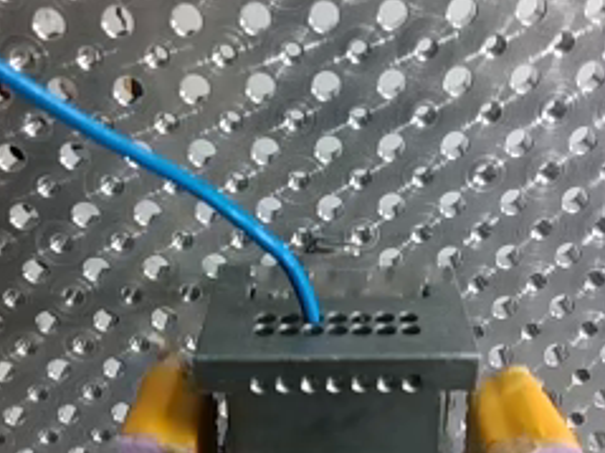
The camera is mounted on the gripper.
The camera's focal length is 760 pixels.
the spot at (386, 120) depth ... 9.4 in
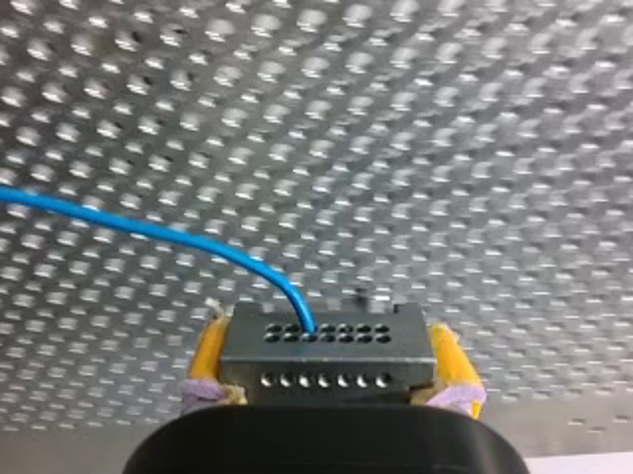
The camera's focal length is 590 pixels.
the spot at (535, 220) depth ... 12.3 in
